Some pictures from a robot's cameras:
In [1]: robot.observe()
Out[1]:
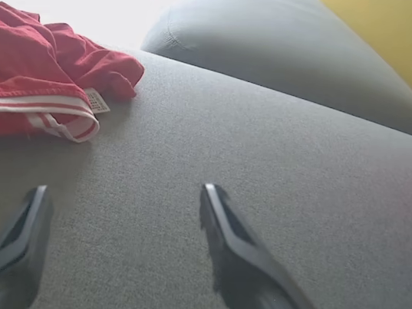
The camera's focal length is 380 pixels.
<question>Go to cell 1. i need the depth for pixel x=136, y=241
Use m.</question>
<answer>~0.216 meters.</answer>
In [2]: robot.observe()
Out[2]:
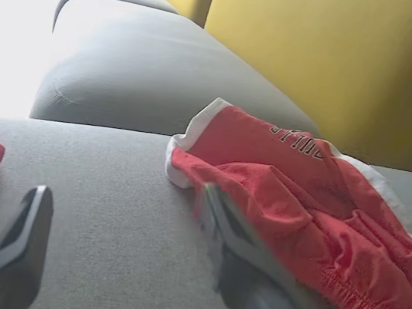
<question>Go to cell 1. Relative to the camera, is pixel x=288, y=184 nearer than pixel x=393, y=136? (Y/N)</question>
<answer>Y.</answer>
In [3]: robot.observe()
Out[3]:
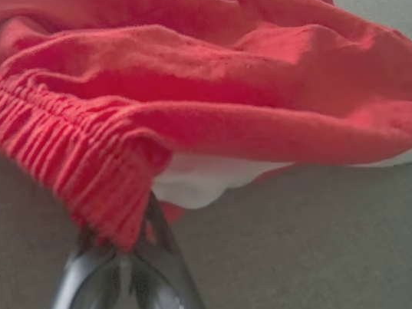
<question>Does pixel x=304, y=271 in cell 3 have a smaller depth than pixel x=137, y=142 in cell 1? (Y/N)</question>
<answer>Y.</answer>
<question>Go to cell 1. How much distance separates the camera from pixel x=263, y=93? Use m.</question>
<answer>~0.469 meters.</answer>
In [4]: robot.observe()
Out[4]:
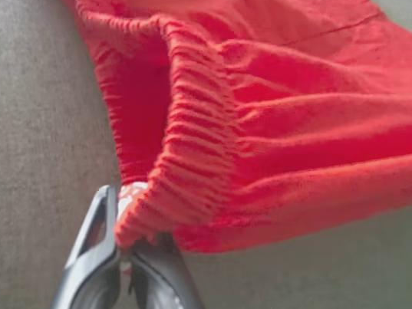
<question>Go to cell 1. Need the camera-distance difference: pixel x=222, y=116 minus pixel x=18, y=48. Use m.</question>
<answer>~0.118 meters.</answer>
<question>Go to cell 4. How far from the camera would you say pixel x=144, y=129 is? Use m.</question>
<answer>~0.128 meters.</answer>
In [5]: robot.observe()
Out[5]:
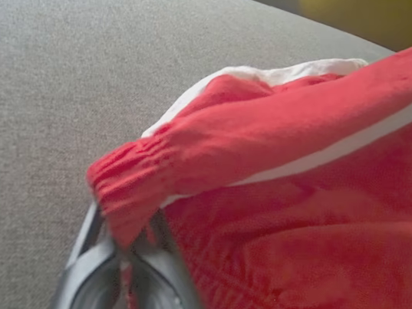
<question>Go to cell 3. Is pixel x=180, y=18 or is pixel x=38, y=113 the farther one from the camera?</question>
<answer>Pixel x=180, y=18.</answer>
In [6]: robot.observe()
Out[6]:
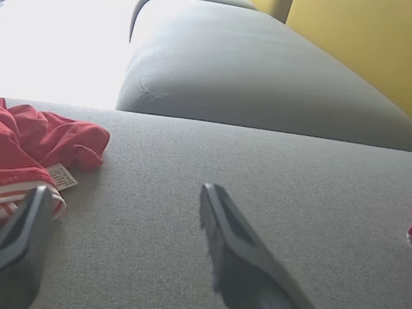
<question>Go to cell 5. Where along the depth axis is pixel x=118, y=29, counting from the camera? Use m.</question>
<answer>~0.221 meters.</answer>
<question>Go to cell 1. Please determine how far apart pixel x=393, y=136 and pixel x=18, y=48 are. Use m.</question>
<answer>~0.432 meters.</answer>
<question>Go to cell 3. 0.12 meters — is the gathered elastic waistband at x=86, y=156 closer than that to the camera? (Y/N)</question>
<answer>Y.</answer>
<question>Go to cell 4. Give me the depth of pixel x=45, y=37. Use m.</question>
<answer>~0.147 meters.</answer>
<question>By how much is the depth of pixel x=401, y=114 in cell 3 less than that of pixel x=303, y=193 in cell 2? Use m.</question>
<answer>0.119 meters.</answer>
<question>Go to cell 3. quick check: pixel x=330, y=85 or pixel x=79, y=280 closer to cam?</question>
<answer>Pixel x=79, y=280.</answer>
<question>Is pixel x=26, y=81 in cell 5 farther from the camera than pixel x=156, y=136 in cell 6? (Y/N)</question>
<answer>N.</answer>
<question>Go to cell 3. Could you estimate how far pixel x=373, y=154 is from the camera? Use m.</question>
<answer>~0.177 meters.</answer>
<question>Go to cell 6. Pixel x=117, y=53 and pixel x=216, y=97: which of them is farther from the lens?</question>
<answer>Pixel x=117, y=53.</answer>
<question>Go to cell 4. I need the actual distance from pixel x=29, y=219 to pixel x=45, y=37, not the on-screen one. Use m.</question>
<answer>~0.079 meters.</answer>
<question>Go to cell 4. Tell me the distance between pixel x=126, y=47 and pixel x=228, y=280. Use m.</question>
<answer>~0.095 meters.</answer>
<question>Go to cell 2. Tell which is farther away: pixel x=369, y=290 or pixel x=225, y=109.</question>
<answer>Pixel x=225, y=109.</answer>
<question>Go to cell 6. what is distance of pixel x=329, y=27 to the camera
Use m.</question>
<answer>~1.300 meters.</answer>
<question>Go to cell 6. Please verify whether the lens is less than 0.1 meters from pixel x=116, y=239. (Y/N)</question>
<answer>N.</answer>
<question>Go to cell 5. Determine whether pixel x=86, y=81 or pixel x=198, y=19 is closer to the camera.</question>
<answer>Pixel x=86, y=81.</answer>
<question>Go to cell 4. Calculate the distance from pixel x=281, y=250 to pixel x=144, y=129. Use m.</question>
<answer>~0.083 meters.</answer>
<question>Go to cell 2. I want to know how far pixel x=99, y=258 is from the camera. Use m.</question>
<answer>~0.251 meters.</answer>
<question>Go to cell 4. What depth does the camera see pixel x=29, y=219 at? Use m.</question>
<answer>~0.113 meters.</answer>
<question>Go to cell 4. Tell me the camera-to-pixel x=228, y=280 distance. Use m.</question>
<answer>~0.149 meters.</answer>
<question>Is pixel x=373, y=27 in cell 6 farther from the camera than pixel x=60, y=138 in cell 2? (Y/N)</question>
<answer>Y.</answer>
